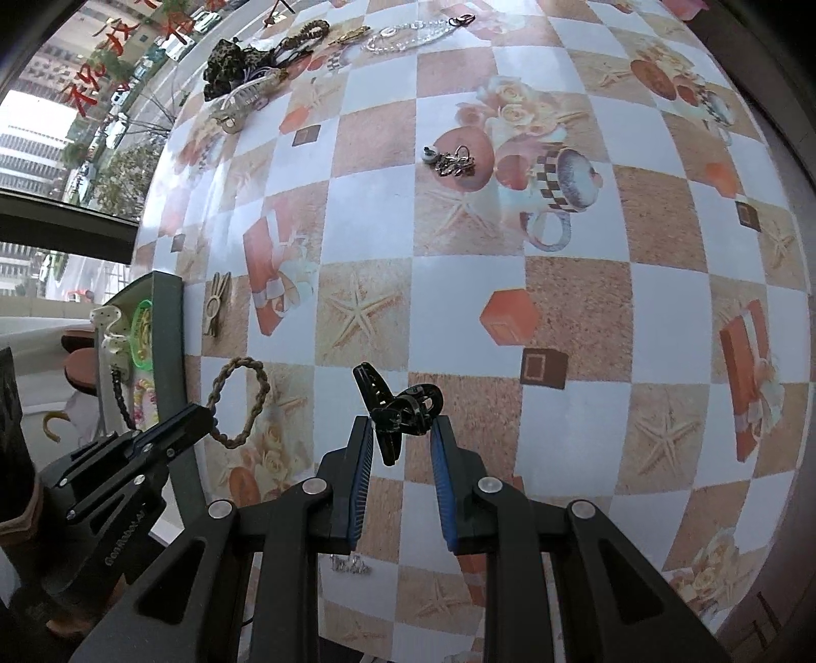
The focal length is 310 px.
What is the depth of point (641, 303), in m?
0.135
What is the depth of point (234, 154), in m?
0.239
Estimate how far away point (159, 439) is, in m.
0.129
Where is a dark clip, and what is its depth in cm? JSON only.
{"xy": [409, 413], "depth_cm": 11.6}
